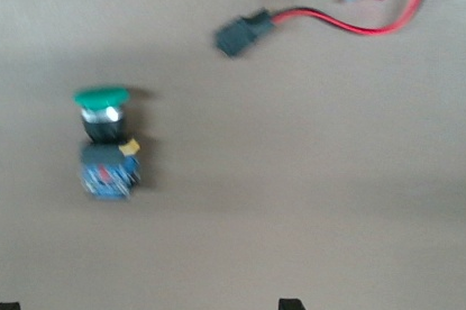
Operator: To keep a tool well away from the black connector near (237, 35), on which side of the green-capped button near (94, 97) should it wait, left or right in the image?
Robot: left
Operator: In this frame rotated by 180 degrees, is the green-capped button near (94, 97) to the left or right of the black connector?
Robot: right
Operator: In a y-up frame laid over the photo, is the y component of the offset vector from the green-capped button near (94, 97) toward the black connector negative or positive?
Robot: positive
